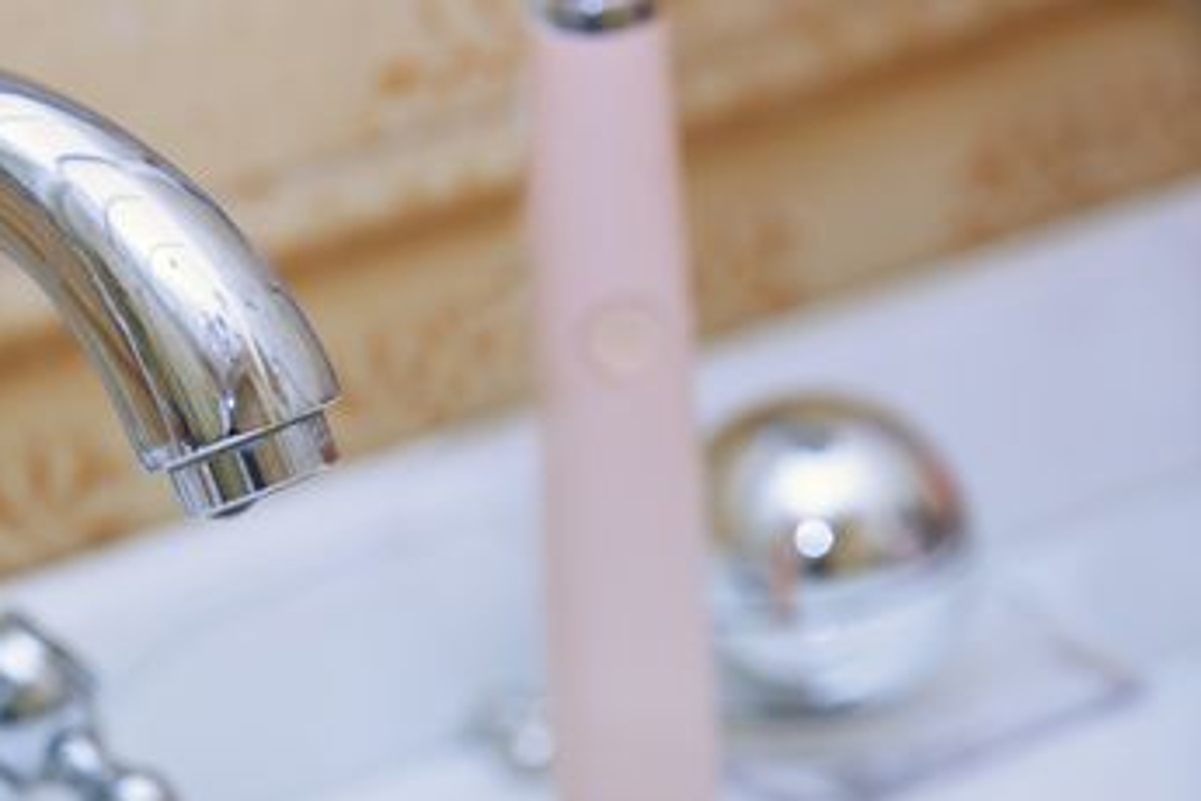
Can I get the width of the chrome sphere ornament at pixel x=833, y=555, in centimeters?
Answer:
Approximately 5.0 cm.
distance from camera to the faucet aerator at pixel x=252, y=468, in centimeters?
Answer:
Approximately 65.5 cm.
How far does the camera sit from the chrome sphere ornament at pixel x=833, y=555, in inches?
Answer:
Approximately 35.2 in.
